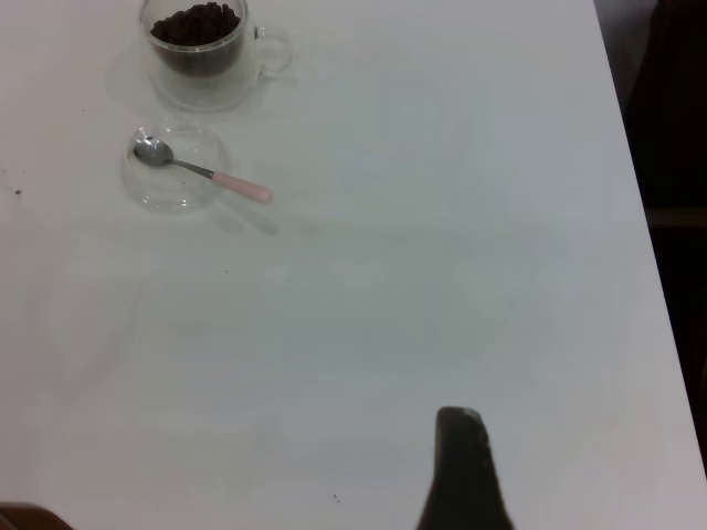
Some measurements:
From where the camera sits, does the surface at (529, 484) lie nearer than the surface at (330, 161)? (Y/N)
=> Y
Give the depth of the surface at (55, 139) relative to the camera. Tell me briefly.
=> Around 57.4 cm.
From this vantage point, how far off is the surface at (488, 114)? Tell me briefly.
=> Roughly 60.9 cm from the viewpoint.
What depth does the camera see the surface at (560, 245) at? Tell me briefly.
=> Roughly 54.4 cm.
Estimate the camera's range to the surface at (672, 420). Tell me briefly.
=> It's about 47.7 cm away.
